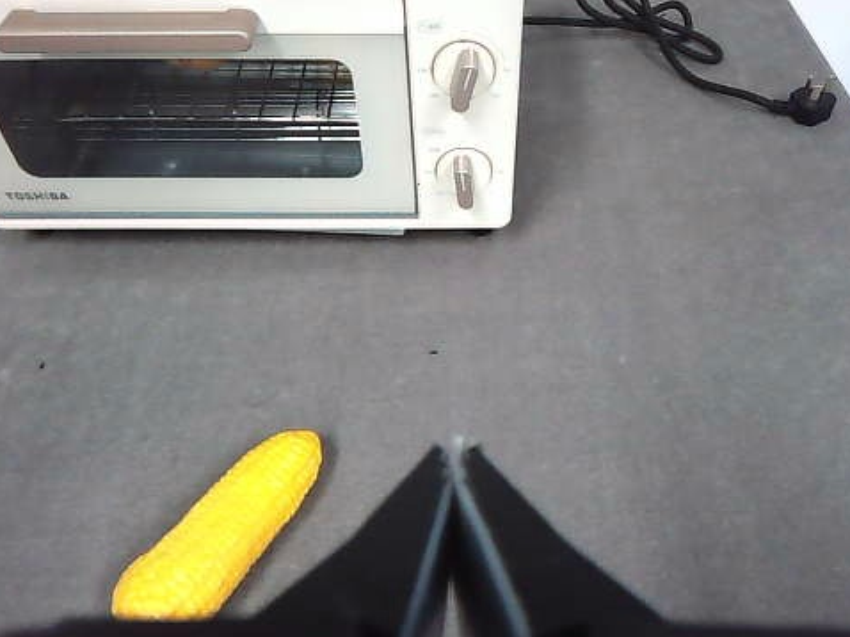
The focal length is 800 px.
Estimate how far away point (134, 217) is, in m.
0.552
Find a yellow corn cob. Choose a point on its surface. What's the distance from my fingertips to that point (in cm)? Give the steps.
Where the fingertips would meet: at (460, 463), depth ~ 13.4 cm
Yellow corn cob: at (184, 579), depth ~ 37.8 cm
Forward = object depth - fingertip depth = 37.8 - 13.4 = 24.4 cm
Right of the fingertips ~ -13.0 cm
Down from the fingertips ~ 10.1 cm
Distance = sqrt(forward**2 + right**2 + down**2) = sqrt(24.4**2 + (-13.0)**2 + 10.1**2) = 29.4 cm
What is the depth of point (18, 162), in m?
0.518
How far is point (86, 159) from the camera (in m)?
0.519
